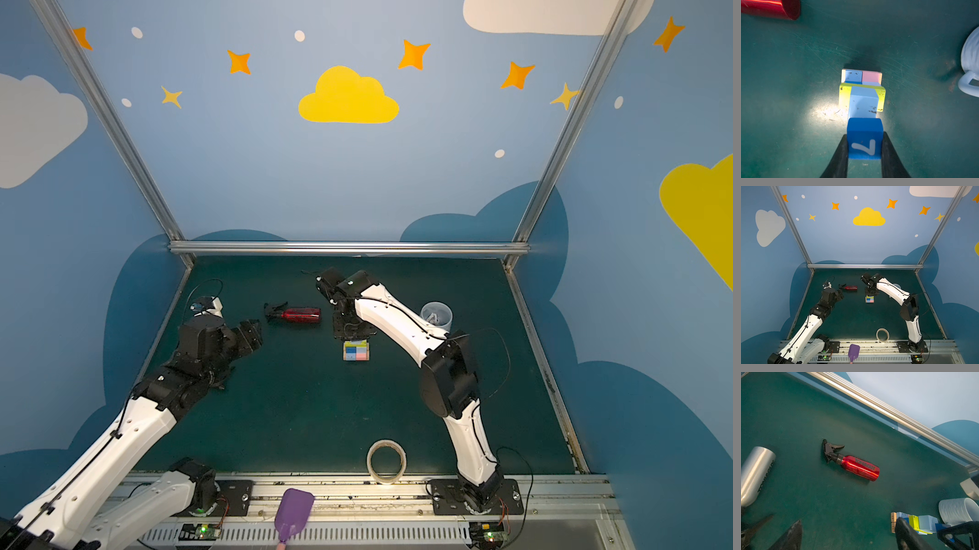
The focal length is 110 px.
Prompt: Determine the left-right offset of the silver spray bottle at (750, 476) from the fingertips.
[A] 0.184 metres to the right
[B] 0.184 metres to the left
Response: B

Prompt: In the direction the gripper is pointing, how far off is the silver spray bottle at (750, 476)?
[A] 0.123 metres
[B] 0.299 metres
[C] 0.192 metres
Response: A

